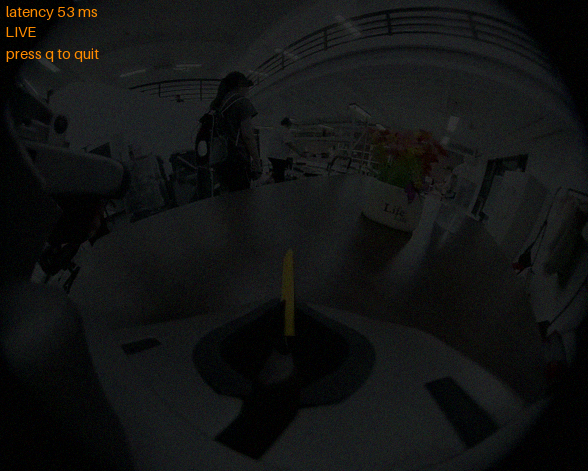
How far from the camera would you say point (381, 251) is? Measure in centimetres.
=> About 18.3 cm.
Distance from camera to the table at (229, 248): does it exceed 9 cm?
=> Yep.
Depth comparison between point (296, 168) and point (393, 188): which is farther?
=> Point (296, 168).
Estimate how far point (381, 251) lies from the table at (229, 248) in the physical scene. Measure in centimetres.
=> About 21.7 cm.
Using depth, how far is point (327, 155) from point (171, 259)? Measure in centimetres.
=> About 329.3 cm.
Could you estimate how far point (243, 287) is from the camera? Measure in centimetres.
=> About 13.1 cm.
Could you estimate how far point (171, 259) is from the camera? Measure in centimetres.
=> About 15.0 cm.
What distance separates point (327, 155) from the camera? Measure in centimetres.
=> About 276.8 cm.
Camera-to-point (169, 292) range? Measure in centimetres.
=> About 11.2 cm.
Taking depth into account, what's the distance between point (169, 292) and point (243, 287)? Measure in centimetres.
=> About 8.2 cm.
